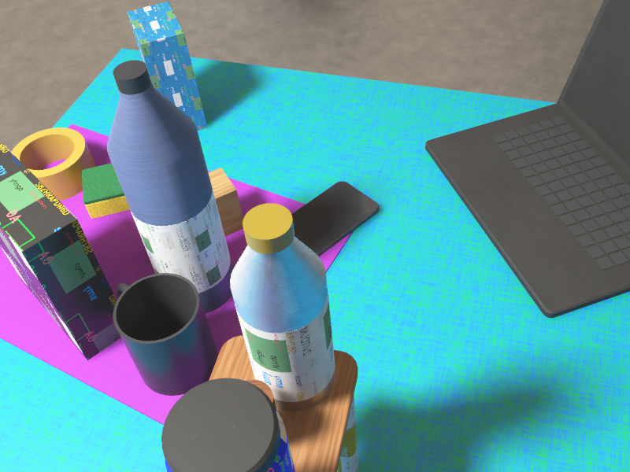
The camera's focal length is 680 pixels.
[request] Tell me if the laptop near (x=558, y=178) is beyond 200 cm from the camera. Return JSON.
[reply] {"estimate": false}
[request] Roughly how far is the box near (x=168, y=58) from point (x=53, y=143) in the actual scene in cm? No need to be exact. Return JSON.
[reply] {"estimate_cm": 22}
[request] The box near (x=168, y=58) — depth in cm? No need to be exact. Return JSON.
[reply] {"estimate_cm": 93}
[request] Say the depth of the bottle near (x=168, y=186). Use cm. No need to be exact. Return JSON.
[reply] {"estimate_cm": 65}
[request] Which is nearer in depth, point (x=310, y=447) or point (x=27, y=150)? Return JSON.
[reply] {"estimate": "point (x=310, y=447)"}
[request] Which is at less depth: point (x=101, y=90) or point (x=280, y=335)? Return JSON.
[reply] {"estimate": "point (x=280, y=335)"}
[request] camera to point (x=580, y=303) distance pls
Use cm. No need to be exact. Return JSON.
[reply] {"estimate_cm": 76}
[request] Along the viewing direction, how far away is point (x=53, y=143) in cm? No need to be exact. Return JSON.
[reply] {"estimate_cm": 99}
